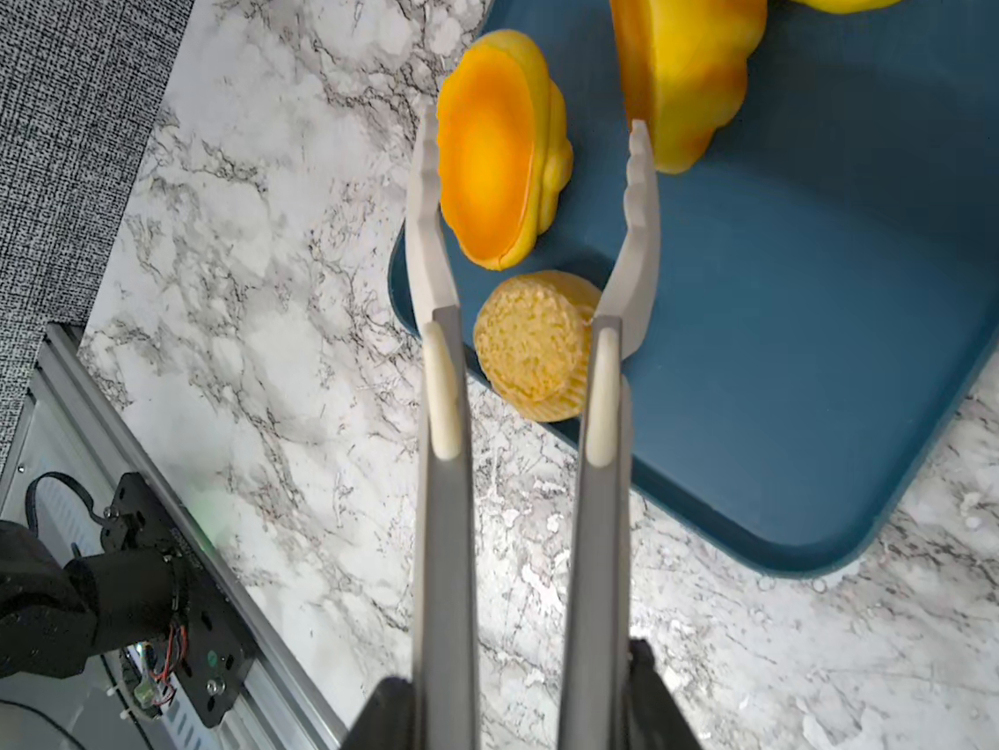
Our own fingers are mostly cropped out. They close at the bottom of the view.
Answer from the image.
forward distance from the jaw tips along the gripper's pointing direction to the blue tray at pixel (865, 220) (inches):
6.7
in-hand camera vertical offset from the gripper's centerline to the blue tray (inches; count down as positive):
-1.4
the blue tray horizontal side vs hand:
right
